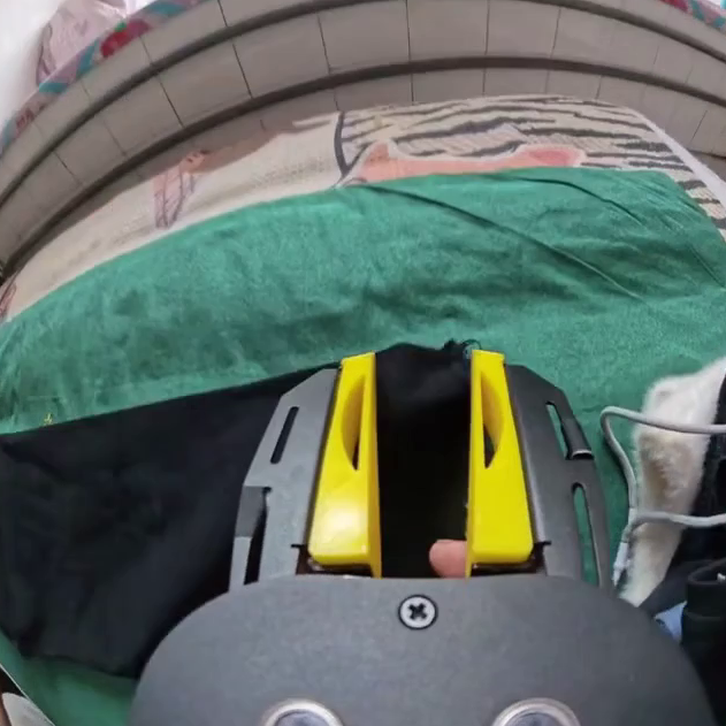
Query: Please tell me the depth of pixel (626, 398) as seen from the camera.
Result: Roughly 22.9 cm
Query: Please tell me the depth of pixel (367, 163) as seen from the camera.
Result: Roughly 44.9 cm
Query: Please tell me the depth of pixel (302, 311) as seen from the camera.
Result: Roughly 33.8 cm
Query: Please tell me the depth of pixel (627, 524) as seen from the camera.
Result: Roughly 18.7 cm
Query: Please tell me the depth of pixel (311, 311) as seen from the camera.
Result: Roughly 33.5 cm
